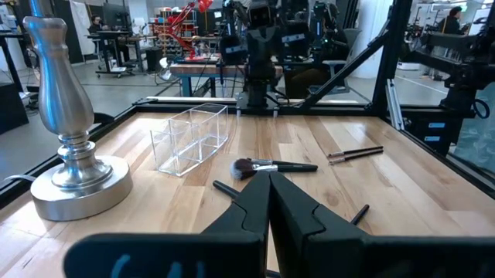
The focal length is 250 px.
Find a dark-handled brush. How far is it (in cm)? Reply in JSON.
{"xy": [244, 168], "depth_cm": 43.1}
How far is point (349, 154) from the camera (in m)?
0.483
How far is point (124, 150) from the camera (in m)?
0.509
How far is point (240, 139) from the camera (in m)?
0.561
